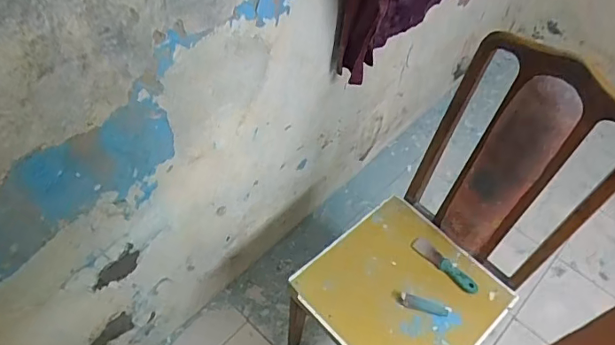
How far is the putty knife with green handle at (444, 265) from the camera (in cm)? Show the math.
Endpoints: (414, 239), (477, 292)
Physical size ≈ 20.5 cm
Apparent size = sqrt((477 - 414)^2 + (292 - 239)^2) = 82 px
Focal length ≈ 490 px
Depth = focal length * physical size / apparent size = 490 * 20.5 / 82 = 122.5 cm
